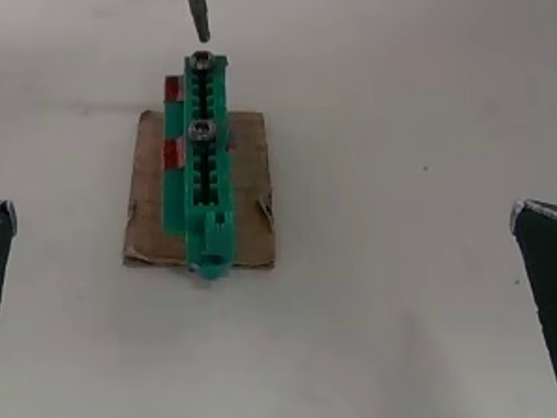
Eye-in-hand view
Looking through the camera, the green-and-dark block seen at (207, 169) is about 5.2 inches away.
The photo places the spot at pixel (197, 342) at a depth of 4.7 inches.
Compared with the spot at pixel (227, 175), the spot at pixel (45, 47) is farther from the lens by 1.5 inches.
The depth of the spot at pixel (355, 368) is 4.7 inches.
